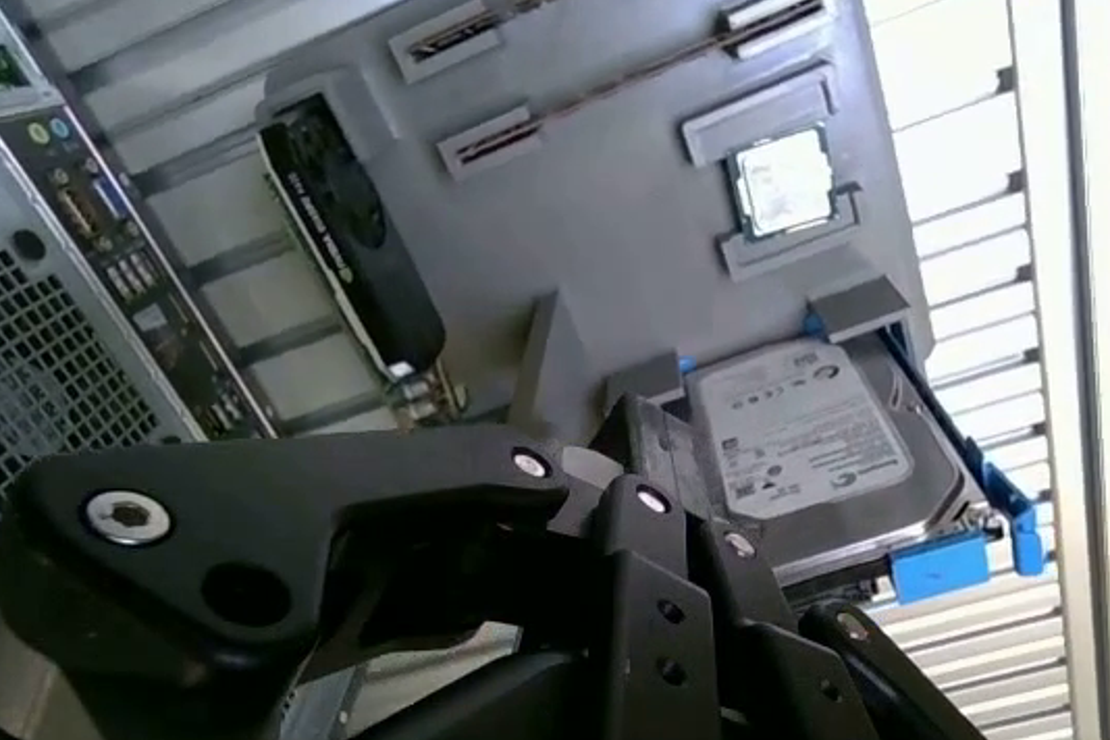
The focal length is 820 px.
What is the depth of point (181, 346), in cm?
33.0
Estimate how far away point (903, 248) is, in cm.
33.3
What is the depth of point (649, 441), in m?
0.148
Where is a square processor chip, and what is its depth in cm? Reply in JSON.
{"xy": [782, 175], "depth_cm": 30.9}
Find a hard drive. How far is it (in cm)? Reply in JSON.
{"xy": [836, 466], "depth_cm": 26.8}
